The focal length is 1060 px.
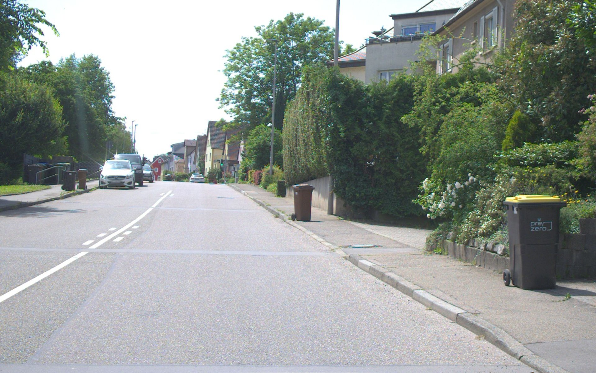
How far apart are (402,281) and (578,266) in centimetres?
221

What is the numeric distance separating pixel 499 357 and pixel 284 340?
194 cm

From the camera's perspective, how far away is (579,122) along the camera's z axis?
1592 cm

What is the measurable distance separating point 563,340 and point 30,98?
50.3 meters

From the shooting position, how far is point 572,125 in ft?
51.9

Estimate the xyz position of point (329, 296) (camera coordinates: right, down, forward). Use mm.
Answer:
(399, 1350, 12731)

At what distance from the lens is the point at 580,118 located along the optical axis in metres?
15.9

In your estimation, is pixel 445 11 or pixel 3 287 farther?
pixel 445 11

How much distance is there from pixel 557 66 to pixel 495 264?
131 inches

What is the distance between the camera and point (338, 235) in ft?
76.2

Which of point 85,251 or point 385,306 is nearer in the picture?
point 385,306

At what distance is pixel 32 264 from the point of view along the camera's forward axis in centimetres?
1588

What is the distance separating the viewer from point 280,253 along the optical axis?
1868 centimetres

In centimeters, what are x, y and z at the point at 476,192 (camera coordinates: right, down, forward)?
(292, 15, 1722)

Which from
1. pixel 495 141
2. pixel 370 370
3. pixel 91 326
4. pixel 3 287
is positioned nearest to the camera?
pixel 370 370

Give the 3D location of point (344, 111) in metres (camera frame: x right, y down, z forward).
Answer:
(1.33, -1.94, 29.36)

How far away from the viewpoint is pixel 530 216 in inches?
481

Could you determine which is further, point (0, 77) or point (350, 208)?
point (0, 77)

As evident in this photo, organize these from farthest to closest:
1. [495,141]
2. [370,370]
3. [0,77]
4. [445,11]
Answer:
[445,11] > [0,77] > [495,141] > [370,370]

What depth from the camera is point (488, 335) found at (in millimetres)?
9463

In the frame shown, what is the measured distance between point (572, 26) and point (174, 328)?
29.2 ft

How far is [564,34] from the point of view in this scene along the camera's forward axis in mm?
16239

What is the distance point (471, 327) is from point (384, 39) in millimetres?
56024
